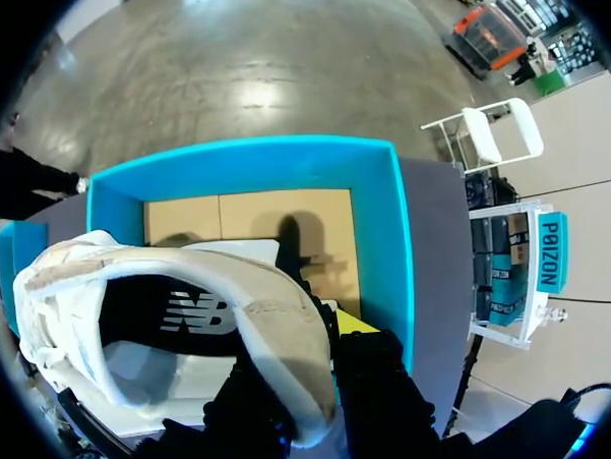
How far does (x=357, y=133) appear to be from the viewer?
1229 millimetres

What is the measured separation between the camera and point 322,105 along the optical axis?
1.21 metres

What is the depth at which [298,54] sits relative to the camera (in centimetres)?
122.0

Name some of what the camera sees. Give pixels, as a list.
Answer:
- shoe (174, 287)

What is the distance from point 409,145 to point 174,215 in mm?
1480

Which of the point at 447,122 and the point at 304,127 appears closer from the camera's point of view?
the point at 304,127

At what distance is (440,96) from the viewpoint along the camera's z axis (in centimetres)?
143.6

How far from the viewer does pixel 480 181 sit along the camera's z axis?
1068 mm

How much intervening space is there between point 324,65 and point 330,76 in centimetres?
13.1

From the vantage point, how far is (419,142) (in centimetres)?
131.5

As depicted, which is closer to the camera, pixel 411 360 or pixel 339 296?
pixel 411 360

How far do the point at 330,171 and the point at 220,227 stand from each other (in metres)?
0.18

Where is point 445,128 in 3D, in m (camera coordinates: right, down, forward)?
(1.184, -0.876, 1.397)

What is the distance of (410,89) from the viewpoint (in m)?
1.37

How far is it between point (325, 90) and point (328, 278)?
135.7 centimetres

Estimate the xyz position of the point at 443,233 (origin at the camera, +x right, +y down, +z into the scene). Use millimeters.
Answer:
(294, 8, 389)

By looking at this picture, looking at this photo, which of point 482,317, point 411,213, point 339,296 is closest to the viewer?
point 339,296

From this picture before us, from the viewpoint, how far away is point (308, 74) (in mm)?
1214
